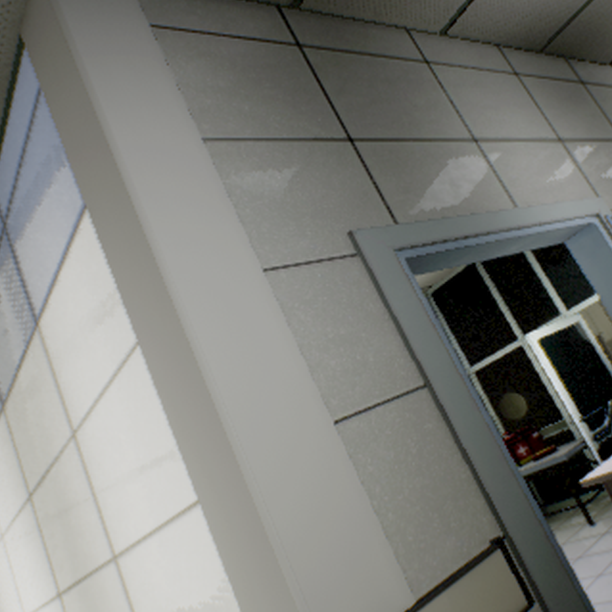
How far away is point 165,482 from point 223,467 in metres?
0.45

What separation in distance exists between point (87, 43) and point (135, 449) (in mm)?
1284

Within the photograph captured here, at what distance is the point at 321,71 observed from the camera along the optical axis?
8.09ft

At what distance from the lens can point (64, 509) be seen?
2846 millimetres

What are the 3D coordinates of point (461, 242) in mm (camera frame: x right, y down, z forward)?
(620, -255, 2380)

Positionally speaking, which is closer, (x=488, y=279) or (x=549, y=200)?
(x=549, y=200)

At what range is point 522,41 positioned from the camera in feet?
11.7

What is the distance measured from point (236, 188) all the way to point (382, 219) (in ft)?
1.89

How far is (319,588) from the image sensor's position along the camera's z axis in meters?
1.43

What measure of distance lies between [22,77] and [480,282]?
6.62 meters

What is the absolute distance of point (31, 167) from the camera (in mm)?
2396

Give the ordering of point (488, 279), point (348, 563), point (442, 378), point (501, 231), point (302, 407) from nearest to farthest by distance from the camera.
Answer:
1. point (348, 563)
2. point (302, 407)
3. point (442, 378)
4. point (501, 231)
5. point (488, 279)

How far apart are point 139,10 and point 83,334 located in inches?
44.8

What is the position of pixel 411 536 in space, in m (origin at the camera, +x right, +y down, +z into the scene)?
(0.29, 0.61, 1.64)

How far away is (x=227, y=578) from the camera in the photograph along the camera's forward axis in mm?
1714

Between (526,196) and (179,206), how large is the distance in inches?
70.4

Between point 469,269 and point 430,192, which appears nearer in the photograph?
point 430,192

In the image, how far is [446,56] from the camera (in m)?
3.11

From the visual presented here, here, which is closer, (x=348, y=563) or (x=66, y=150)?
(x=348, y=563)

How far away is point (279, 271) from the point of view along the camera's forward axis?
1.85m

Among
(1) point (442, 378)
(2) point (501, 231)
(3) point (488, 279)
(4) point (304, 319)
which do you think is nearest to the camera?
(4) point (304, 319)

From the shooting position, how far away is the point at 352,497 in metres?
1.58

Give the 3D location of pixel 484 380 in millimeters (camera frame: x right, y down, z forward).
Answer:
(2442, 996, 8232)
